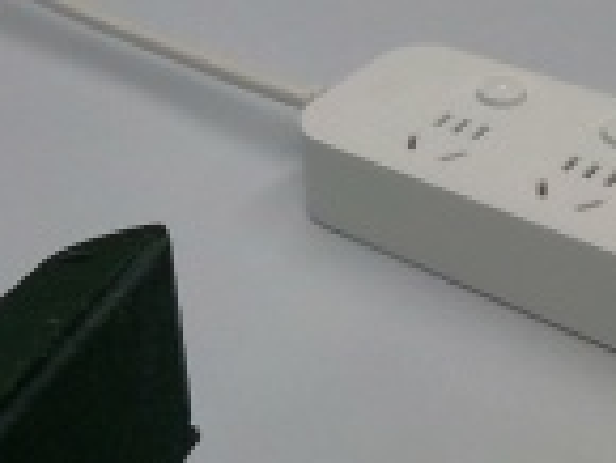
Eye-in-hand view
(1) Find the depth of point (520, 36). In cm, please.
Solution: The photo places point (520, 36) at a depth of 37.8 centimetres.
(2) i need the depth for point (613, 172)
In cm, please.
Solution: The distance from the camera to point (613, 172) is 24.2 centimetres.
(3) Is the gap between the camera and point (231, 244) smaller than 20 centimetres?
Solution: no
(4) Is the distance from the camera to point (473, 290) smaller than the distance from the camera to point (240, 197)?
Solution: yes
